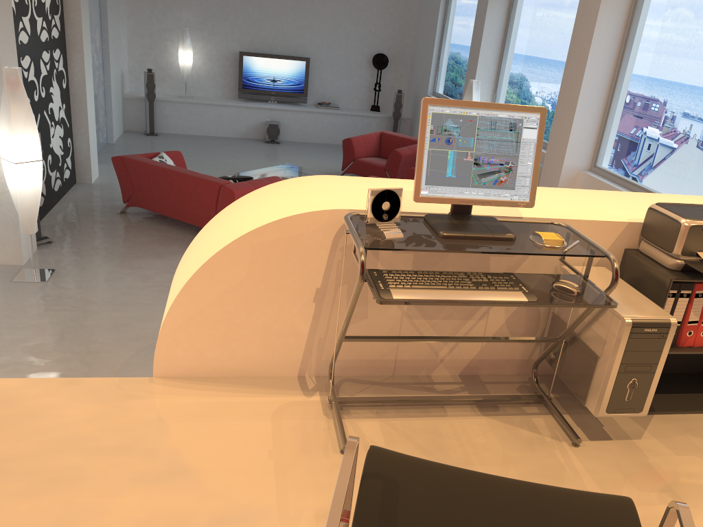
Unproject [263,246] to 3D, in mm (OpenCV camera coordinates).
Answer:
(-330, -66, 2297)

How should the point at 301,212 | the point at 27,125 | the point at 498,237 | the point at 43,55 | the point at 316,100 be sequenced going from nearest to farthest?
the point at 498,237 → the point at 301,212 → the point at 27,125 → the point at 43,55 → the point at 316,100

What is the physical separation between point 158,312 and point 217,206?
5.21 feet

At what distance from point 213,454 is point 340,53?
11169 millimetres

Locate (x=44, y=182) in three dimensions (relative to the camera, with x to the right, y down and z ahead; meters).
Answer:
(-3.42, -0.90, 6.78)

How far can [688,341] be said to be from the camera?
2.46 meters

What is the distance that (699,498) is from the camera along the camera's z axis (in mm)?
2090

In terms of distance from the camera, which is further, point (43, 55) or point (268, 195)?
point (43, 55)

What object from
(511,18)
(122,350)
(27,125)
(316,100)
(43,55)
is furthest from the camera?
(316,100)

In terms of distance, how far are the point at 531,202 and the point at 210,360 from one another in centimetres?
139

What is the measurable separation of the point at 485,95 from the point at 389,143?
5.71 ft

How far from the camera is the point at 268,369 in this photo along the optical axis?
2.51 meters

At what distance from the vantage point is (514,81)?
797 cm

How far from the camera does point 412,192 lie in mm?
2608

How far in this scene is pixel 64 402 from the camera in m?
2.23

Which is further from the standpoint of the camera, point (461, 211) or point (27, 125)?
point (27, 125)

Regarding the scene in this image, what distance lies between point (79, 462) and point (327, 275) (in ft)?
3.51

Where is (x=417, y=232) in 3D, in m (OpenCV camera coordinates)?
(0.23, -0.11, 2.14)

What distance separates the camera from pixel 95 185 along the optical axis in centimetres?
808

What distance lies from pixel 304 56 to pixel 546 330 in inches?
415

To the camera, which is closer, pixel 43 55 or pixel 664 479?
pixel 664 479

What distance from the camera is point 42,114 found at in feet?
21.8

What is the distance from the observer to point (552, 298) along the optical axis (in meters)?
2.00
